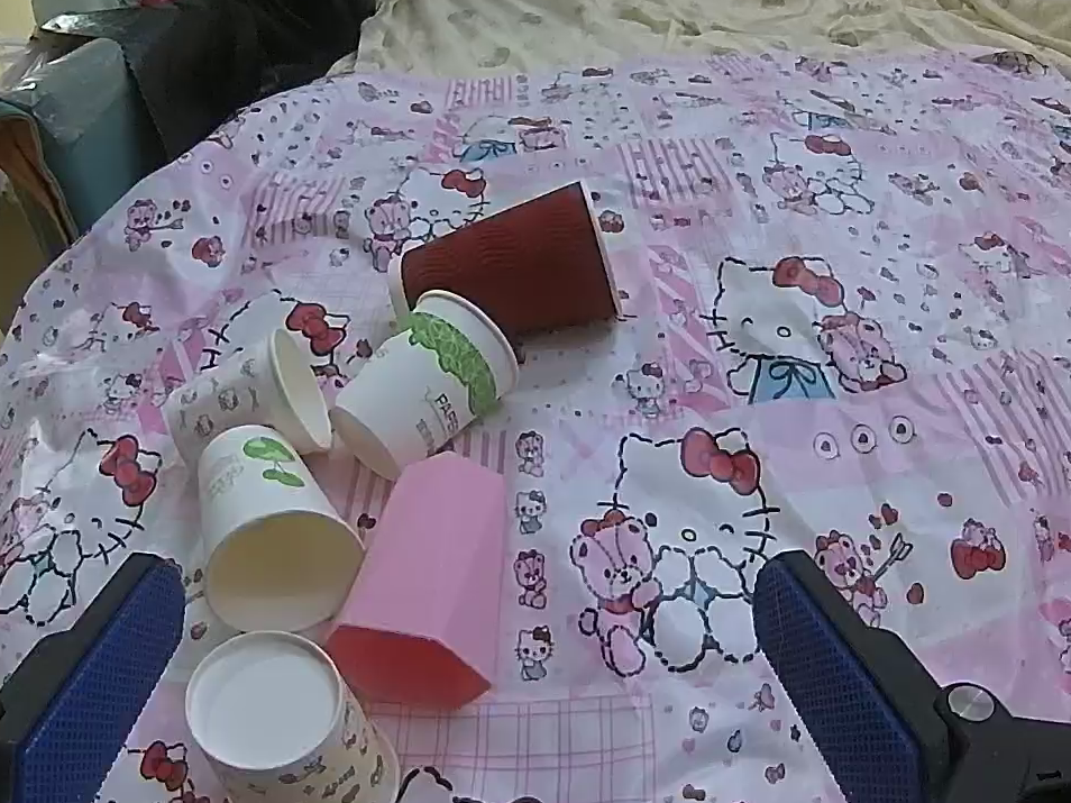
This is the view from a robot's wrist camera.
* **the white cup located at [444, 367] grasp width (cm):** 5.9
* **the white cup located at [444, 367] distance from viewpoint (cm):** 33.7
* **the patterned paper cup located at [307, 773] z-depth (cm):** 18.2
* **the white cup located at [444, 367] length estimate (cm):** 9.4
